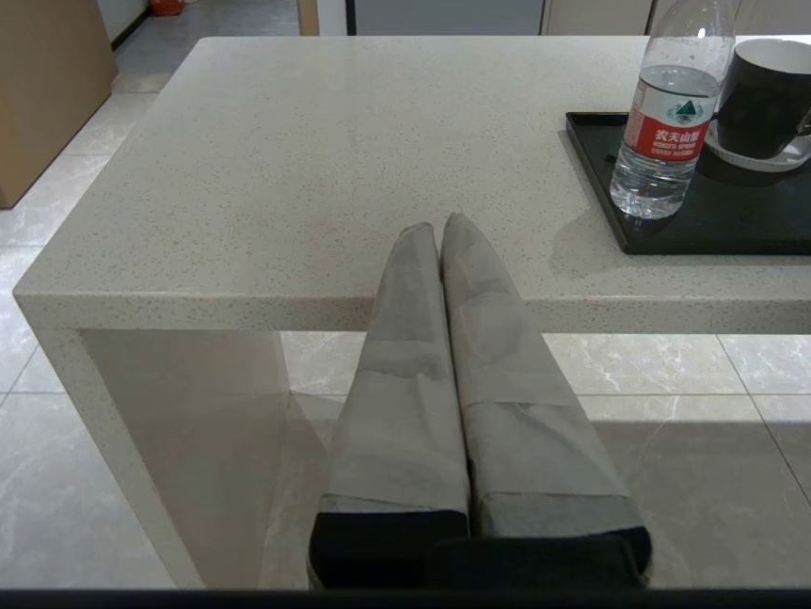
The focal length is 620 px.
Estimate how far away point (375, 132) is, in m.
0.69
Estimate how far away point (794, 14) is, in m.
1.88
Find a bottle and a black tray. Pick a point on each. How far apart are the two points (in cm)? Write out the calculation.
Bottle: at (692, 40), depth ≈ 45.4 cm
Black tray: at (797, 212), depth ≈ 56.3 cm
Difference across the image ≈ 19.0 cm
Depth difference = 56.3 - 45.4 = 10.9 cm
Straight-line distance = √(difference across the image² + depth difference²) = √(19.0² + 10.9²) = 21.9 cm
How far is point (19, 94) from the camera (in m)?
2.22
